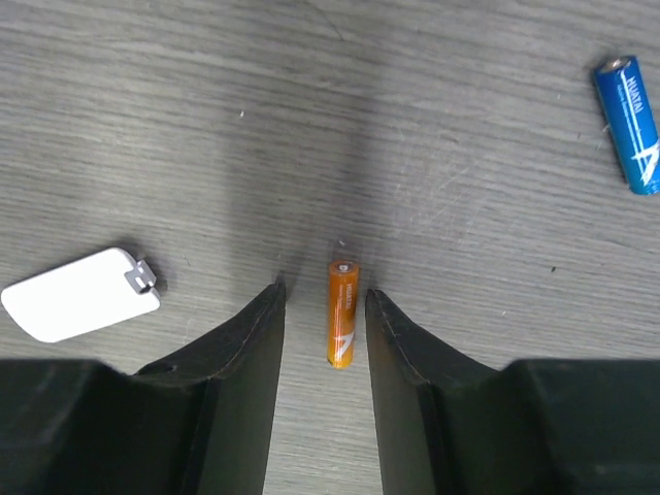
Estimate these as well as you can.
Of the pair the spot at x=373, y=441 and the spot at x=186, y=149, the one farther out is the spot at x=373, y=441.
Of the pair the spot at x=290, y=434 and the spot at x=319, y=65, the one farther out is the spot at x=290, y=434.
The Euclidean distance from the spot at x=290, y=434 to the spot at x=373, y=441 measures 0.039 meters.
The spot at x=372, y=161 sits 0.129 meters from the camera.
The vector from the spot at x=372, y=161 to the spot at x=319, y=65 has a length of 0.033 meters.
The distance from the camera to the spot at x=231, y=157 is 0.128 meters.
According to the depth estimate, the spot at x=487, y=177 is 0.131 meters from the camera.
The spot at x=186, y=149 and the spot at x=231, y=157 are 0.014 meters apart.
